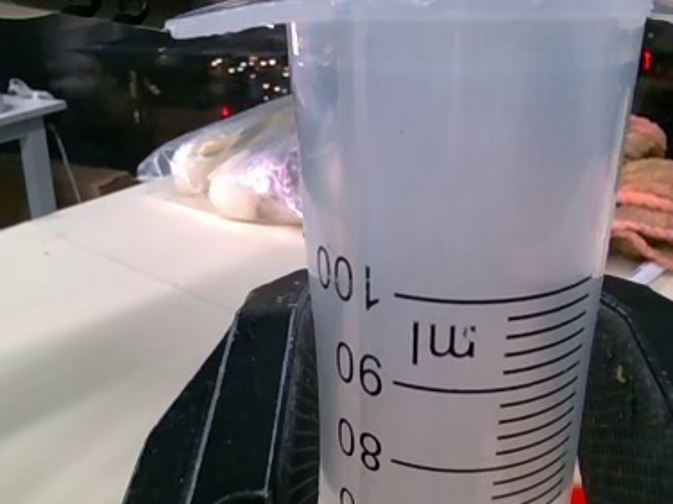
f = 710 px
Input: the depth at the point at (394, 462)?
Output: 77 mm.
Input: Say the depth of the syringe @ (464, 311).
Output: 70 mm.
